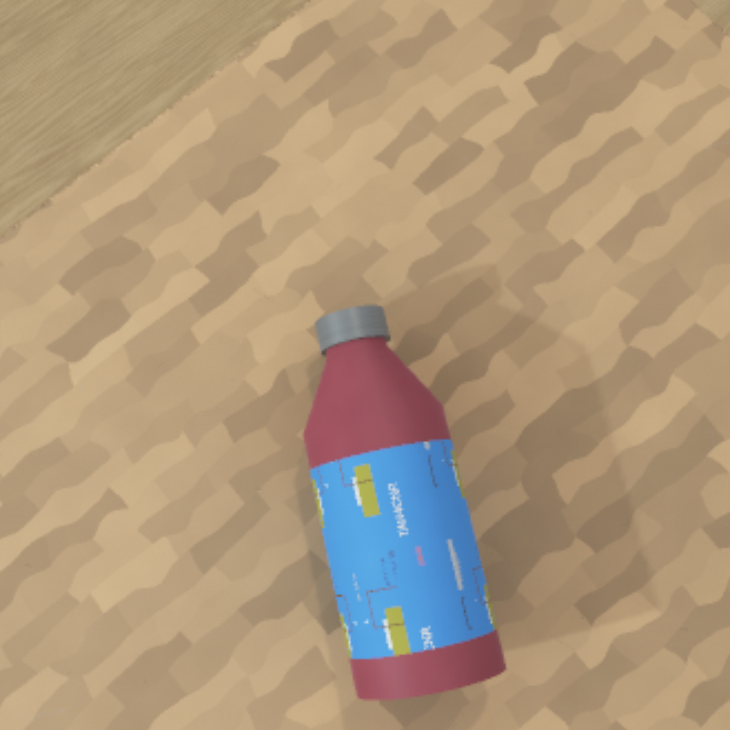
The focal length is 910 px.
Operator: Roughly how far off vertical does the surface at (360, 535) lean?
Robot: About 56 degrees.
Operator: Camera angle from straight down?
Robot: About 12 degrees.
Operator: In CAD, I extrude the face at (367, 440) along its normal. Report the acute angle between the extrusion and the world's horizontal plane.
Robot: About 77 degrees.
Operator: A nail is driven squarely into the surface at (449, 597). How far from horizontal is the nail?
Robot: About 68 degrees.
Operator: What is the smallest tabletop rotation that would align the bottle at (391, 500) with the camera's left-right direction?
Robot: About 78 degrees.
